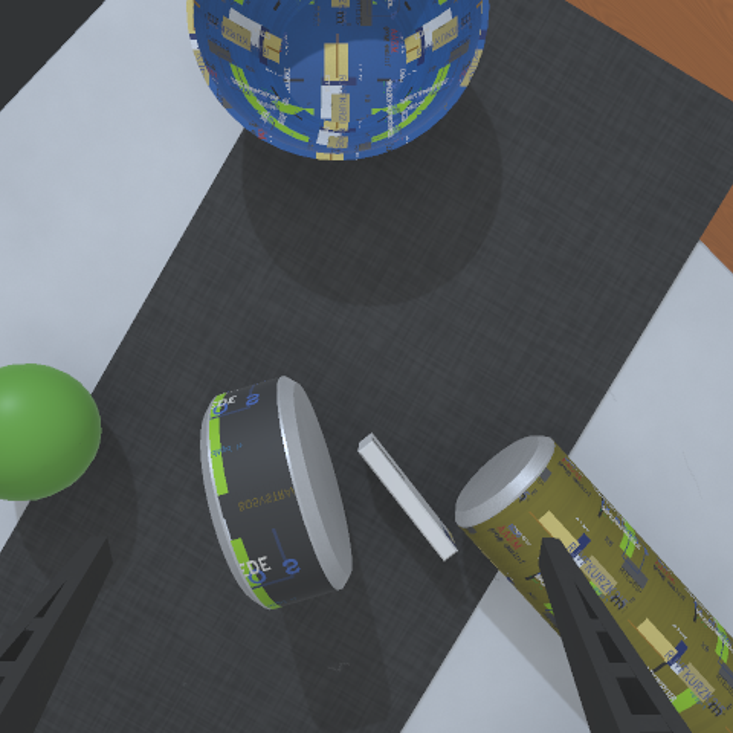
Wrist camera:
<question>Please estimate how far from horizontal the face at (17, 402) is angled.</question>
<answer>37°</answer>
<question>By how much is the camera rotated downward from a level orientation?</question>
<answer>88°</answer>
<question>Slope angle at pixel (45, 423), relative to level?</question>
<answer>43°</answer>
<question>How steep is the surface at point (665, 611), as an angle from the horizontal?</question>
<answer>27°</answer>
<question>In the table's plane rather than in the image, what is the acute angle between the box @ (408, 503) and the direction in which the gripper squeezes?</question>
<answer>52°</answer>
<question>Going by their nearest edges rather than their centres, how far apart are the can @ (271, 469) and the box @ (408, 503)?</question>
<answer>14 millimetres</answer>
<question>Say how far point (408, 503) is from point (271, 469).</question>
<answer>78 millimetres</answer>
